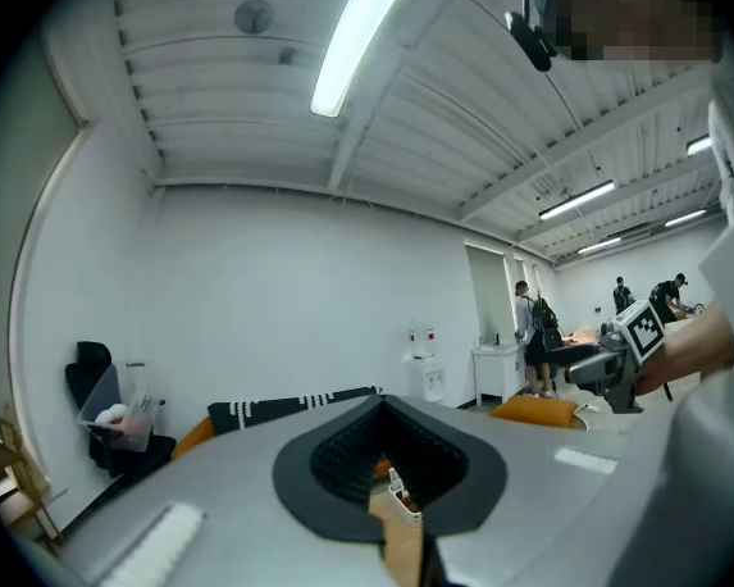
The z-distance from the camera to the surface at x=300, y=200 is 201.1 centimetres.
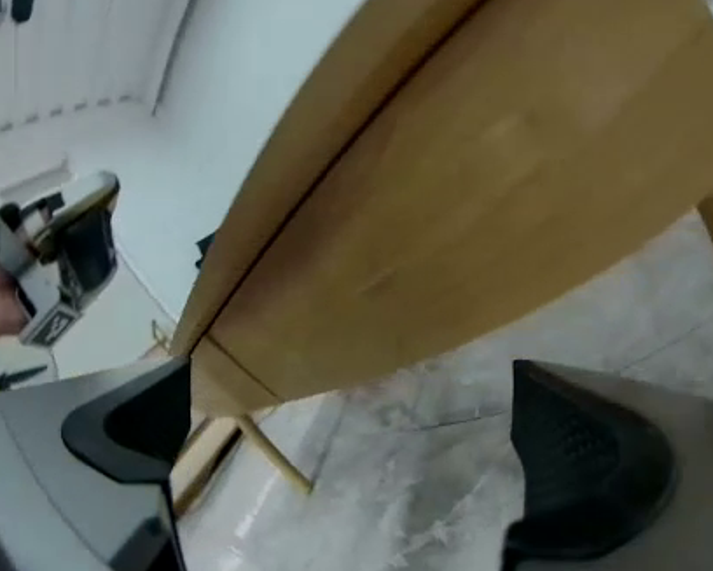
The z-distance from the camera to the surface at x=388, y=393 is 79.5 centimetres.
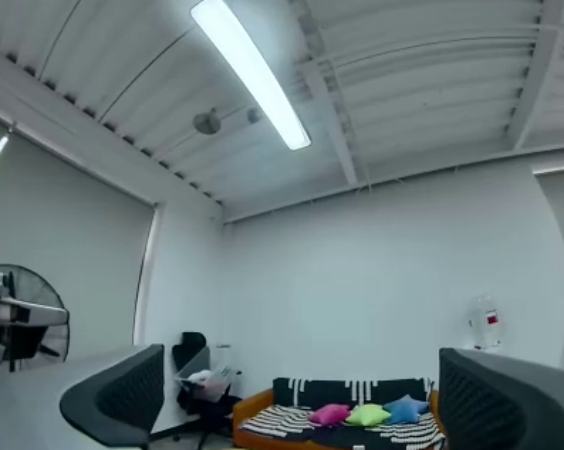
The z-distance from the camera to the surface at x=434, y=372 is 139.1 centimetres.
